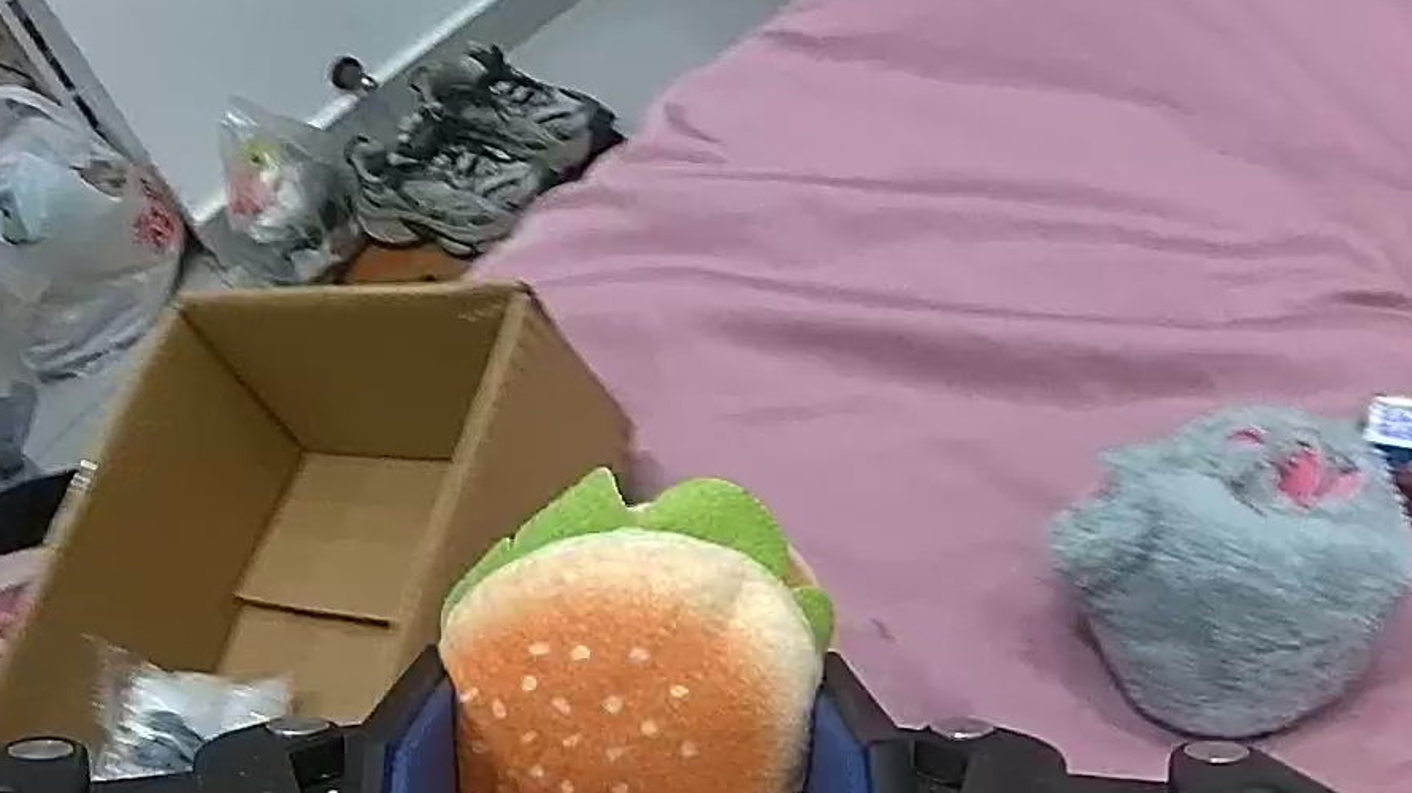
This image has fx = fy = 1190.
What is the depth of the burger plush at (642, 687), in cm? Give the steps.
True size ≈ 3.9 cm
Edge pixels: (445, 671), (814, 702)
Apparent size = √((814 - 445)² + (702 - 671)²) = 370 px
Depth = focal length · true size / apparent size = 1190 · 3.9 / 370 = 12.5 cm
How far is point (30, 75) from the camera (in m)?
1.583
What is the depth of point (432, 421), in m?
0.428
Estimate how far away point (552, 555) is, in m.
0.125
